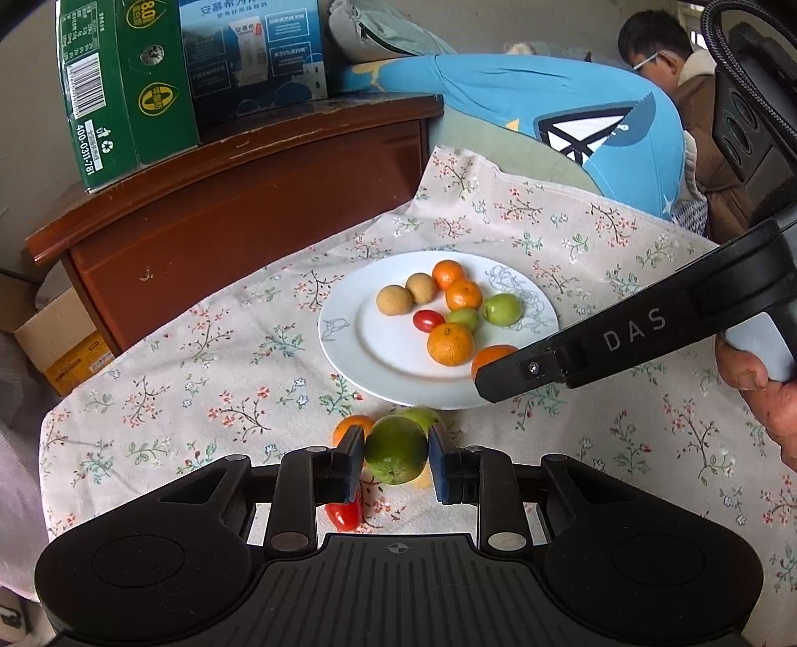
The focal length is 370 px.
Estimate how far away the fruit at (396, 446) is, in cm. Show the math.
Actual span: about 3.0 cm
Endpoints: (396, 415), (396, 485)
Span in the image = 485 - 415 = 70 px
Depth = focal length * actual span / span in the image = 370 * 3.0 / 70 = 15.9 cm
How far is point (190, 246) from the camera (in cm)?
31.5
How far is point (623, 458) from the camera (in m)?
0.211
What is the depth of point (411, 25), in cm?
42.9
